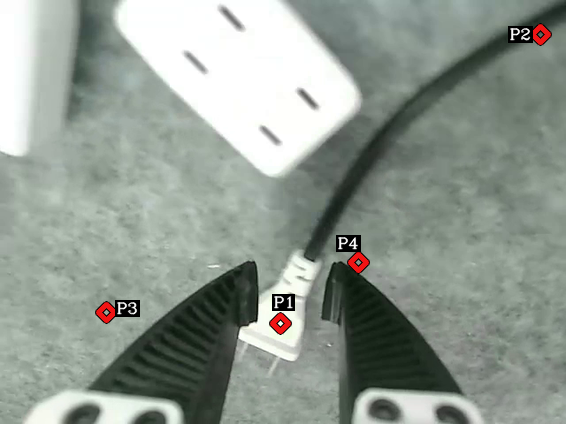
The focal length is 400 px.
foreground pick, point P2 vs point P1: point P2
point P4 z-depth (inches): 5.3
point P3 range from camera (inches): 6.0
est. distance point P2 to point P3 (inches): 6.4
